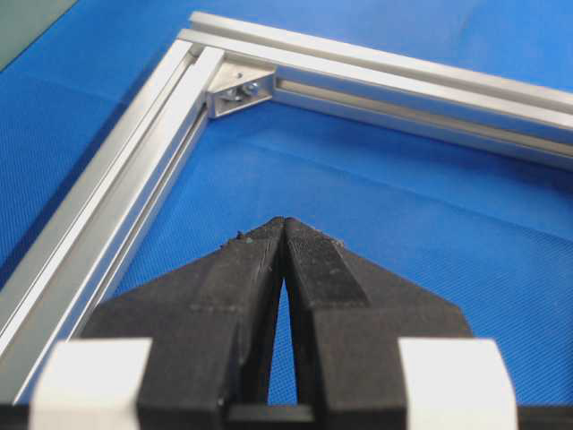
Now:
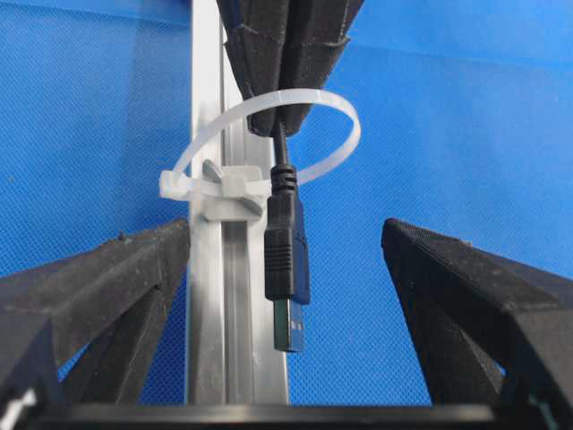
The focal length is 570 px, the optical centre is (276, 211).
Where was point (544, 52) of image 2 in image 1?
out of view
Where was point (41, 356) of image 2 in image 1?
on the gripper
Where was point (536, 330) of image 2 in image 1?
on the gripper
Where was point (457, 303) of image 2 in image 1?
on the gripper
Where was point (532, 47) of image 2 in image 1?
out of view
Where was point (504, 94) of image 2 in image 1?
out of view
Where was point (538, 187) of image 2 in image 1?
out of view
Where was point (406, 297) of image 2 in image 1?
on the gripper
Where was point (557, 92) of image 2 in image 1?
out of view
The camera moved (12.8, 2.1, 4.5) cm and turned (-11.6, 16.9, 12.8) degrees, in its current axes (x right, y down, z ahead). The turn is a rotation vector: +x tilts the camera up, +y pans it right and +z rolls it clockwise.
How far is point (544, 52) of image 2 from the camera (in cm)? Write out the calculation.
Same point in image 1: out of view, so can't triangulate
Estimated depth: about 29.2 cm
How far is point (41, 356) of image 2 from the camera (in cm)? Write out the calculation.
Same point in image 1: it moves with the camera, so can't triangulate
Estimated depth: about 7.6 cm
